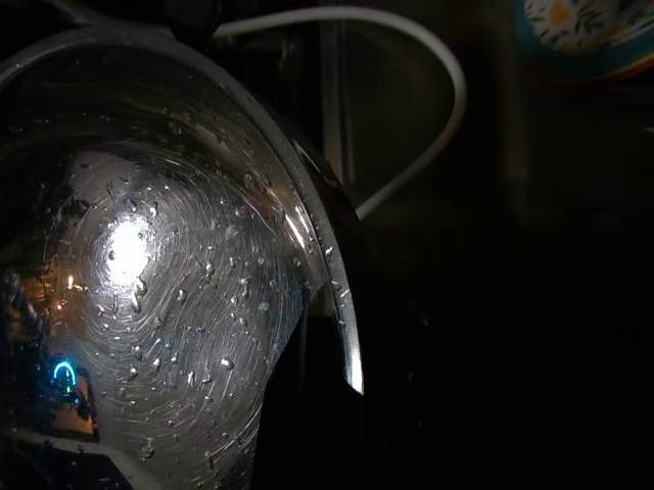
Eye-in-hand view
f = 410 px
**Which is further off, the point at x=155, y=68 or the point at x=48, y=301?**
the point at x=48, y=301

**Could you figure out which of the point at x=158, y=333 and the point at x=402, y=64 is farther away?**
the point at x=402, y=64

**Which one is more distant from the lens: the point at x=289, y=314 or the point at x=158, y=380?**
the point at x=158, y=380

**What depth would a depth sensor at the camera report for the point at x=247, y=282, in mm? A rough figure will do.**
roughly 135 millimeters

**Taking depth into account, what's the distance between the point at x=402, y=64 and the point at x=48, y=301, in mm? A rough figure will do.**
roughly 370 millimeters

